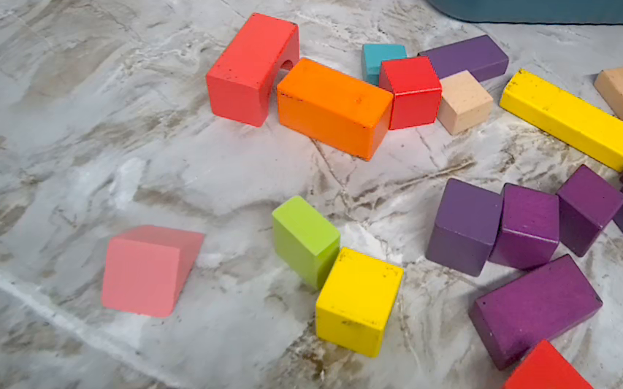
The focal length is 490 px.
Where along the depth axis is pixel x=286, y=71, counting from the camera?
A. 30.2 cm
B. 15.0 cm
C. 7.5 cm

A

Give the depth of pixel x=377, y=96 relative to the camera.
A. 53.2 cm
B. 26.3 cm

B

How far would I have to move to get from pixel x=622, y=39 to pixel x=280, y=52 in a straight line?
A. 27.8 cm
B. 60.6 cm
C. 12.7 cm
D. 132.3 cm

A

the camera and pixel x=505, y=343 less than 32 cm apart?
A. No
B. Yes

B

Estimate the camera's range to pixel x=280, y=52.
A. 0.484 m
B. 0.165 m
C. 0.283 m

C

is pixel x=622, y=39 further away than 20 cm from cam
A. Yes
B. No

A

